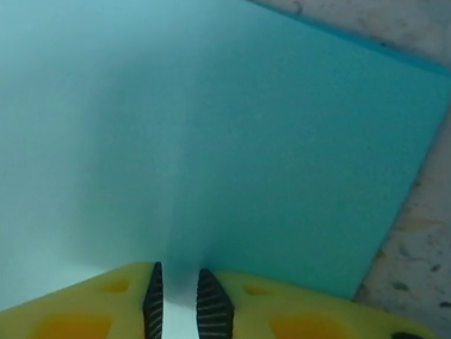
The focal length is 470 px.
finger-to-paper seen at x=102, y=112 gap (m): 0.038
